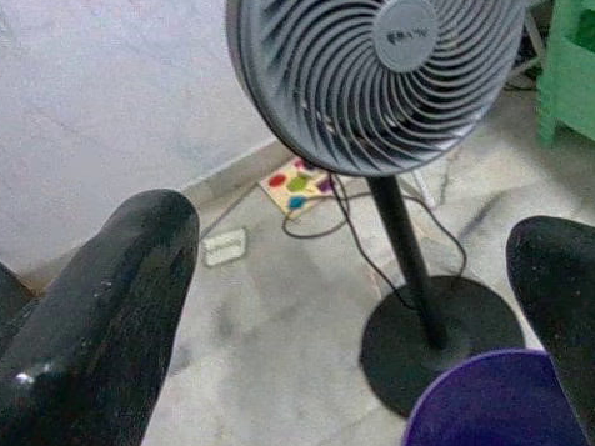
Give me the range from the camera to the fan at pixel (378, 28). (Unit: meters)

roughly 0.386 m

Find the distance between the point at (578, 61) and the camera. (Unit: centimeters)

roughly 91.8 cm

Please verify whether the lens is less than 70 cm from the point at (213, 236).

no

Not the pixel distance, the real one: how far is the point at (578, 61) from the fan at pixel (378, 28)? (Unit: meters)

roughly 0.724 m

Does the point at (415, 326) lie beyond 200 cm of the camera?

no

